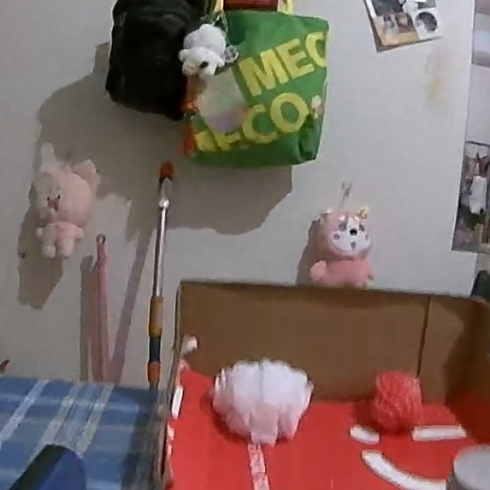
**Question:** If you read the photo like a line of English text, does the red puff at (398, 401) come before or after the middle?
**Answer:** After

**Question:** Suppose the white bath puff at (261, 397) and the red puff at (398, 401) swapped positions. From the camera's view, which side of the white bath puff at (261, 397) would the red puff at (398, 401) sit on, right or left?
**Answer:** Left

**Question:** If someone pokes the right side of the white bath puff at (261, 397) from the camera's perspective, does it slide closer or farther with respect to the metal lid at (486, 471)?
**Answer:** Farther

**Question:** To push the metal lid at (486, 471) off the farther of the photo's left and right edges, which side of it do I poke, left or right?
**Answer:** Right

